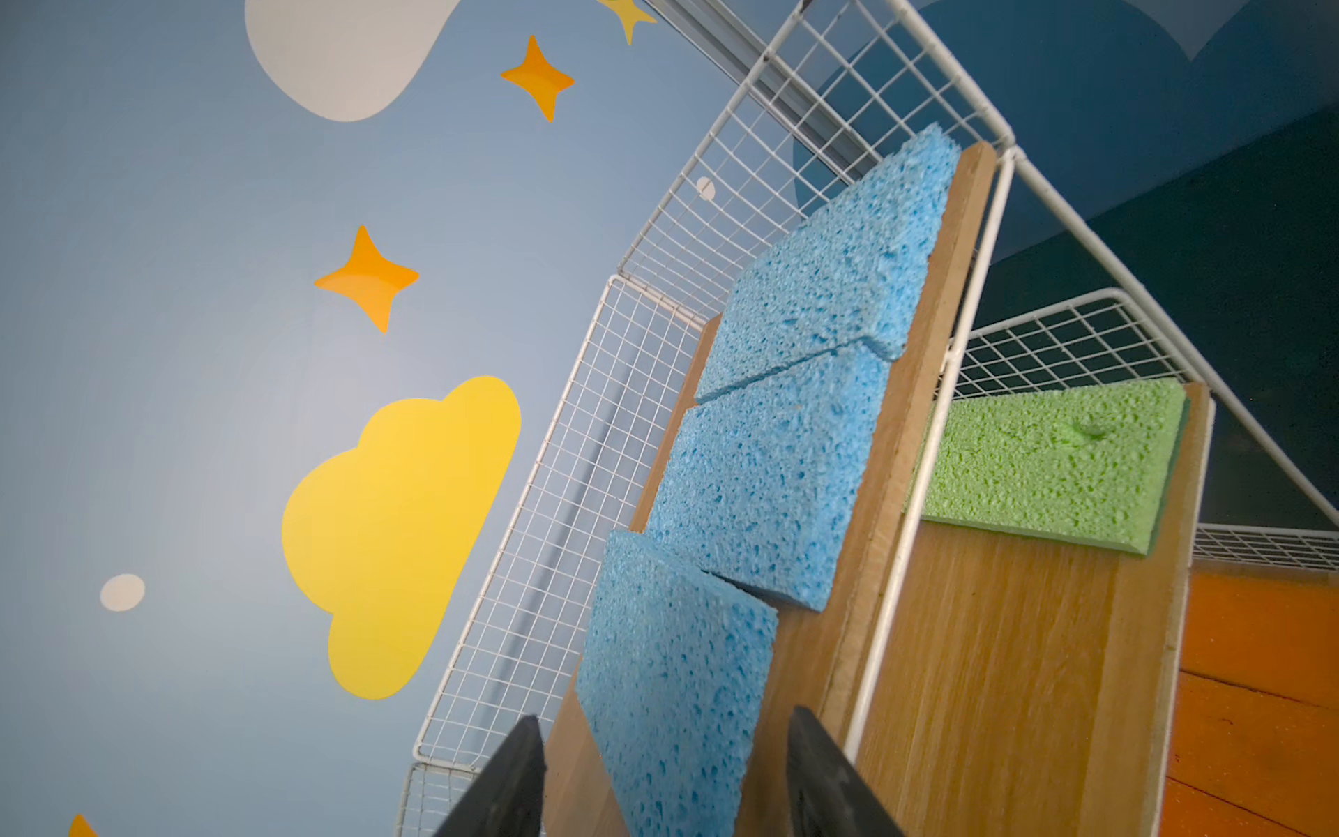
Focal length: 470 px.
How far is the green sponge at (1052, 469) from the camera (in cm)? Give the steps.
Real span ≈ 7.1 cm
Endpoints: (1042, 536), (1066, 390)
Apparent span = √((1066 − 1042)² + (536 − 390)²) = 148 px
Depth = focal length × real span ÷ apparent span = 470 × 7.1 ÷ 148 = 22.5 cm
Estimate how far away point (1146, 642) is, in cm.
19.3
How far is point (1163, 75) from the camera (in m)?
0.461
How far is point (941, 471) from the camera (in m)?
0.281
